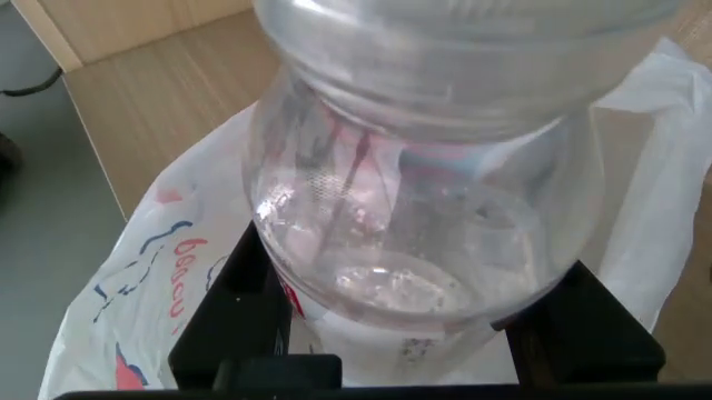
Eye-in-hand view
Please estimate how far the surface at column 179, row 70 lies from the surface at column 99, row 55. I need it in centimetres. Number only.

10.4

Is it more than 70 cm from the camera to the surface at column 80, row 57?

no

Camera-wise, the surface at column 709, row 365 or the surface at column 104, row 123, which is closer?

surface at column 709, row 365

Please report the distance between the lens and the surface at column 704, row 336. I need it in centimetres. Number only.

27.1

